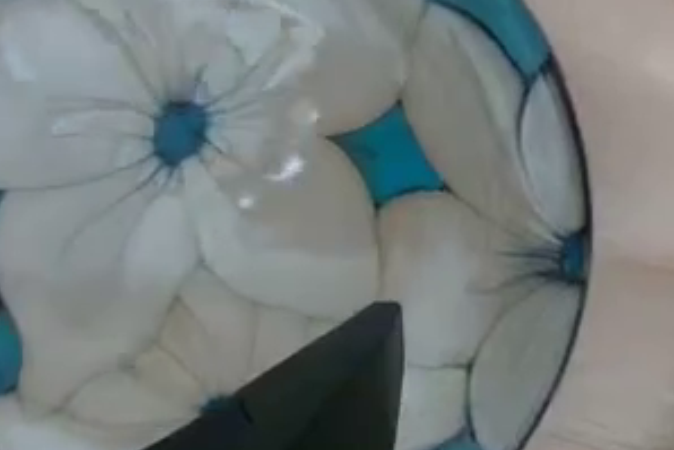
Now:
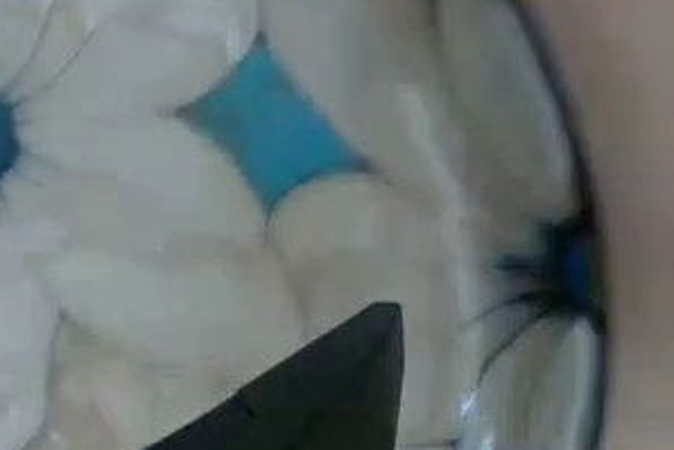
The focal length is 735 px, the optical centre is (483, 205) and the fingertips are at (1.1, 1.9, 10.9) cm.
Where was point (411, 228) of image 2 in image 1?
[471, 226]
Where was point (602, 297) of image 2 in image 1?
[582, 278]
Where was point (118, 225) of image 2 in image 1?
[263, 200]
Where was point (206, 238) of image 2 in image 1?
[328, 222]
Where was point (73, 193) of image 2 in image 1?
[237, 178]
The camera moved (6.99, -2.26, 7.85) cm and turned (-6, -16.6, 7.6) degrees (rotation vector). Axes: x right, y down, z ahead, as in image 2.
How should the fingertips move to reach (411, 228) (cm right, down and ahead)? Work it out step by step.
Same point in image 1: (471, 226)
Lens distortion: small
Without the rotation = (471, 226) rotated by (6, 16.6, -7.6) degrees = (687, 135)
Parallax in x = 687 - 411 = 276 px
Pixels from centre = 687 - 483 = 204 px
Depth = (focal length * move right - pixels from centre * move ahead) / parallax = (735 * 6.99 - 204 * 7.85) / 276 = (5137.65 - 1601.4) / 276 = 3536.25 / 276 = 12.8 cm
Right of the camera = (x - centre x) * depth / focal length = (411 - 483) * 12.8 / 735 = -1.3 cm
Down from the camera = (y - centre y) * depth / focal length = (228 - 205) * 12.8 / 735 = 0.4 cm
Offset = (right, down, depth) - fingertips = (-1.3, 0.4, 12.8) - (1.1, 1.9, 10.9) = (-2.4, -1.5, 1.9) cm
If I closed now, would that point be between the fingertips? no
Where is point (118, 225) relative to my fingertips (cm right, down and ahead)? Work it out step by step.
Same point in image 1: (263, 200)
Lens distortion: small
Without the rotation = (263, 200) rotated by (6, 16.6, -7.6) degrees = (477, 139)
Parallax in x = 477 - 118 = 359 px
Pixels from centre = 477 - 483 = -6 px
Depth = (focal length * move right - pixels from centre * move ahead) / parallax = (735 * 6.99 - (-6) * 7.85) / 359 = (5137.65 - (-47.1)) / 359 = 5184.75 / 359 = 14.4 cm
Right of the camera = (x - centre x) * depth / focal length = (118 - 483) * 14.4 / 735 = -7.2 cm
Down from the camera = (y - centre y) * depth / focal length = (225 - 205) * 14.4 / 735 = 0.4 cm
Offset = (right, down, depth) - fingertips = (-7.2, 0.4, 14.4) - (1.1, 1.9, 10.9) = (-8.3, -1.5, 3.5) cm
If I closed now, would that point be between the fingertips? no
